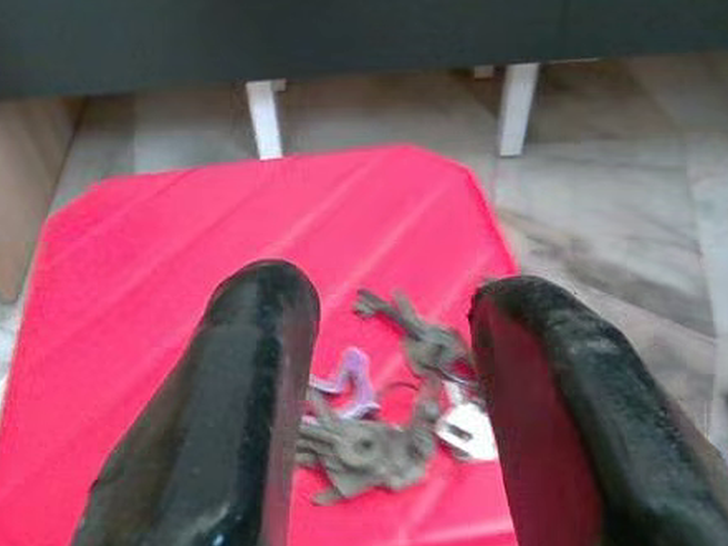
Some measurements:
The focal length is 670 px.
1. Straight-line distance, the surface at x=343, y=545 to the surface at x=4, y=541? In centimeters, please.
Around 14.2 centimeters.
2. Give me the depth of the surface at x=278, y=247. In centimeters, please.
Around 36.9 centimeters.
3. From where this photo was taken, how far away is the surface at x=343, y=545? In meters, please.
Around 0.246 meters.
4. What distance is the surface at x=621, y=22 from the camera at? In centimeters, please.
Around 90.1 centimeters.
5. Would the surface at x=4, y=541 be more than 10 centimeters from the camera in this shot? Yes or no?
Yes.
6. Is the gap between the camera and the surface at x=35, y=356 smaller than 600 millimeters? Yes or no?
Yes.
